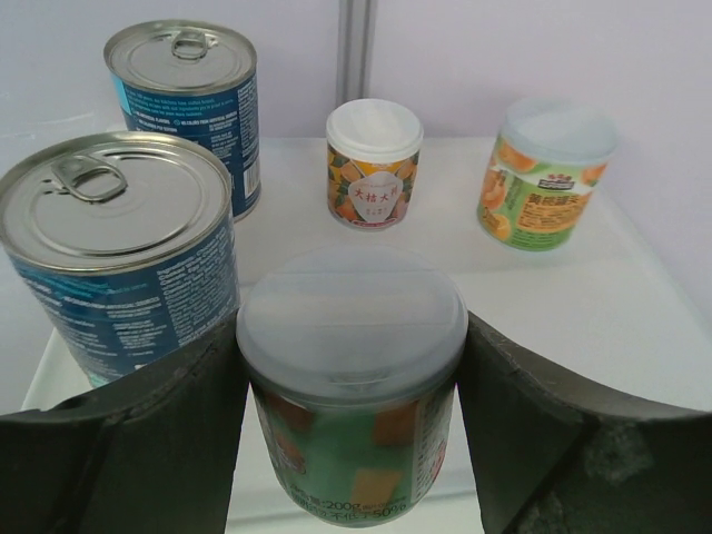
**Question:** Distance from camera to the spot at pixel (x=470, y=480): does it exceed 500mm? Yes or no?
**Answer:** no

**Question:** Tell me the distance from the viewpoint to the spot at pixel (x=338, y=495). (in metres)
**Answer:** 0.125m.

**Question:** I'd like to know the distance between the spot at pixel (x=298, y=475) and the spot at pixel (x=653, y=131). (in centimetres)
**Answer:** Looks like 41.4cm.

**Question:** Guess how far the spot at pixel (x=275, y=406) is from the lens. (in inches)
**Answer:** Close to 4.3in.

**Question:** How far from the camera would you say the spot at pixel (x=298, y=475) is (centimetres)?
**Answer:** Somewhere near 12.6cm.

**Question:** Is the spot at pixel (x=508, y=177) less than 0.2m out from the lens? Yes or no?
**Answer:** no

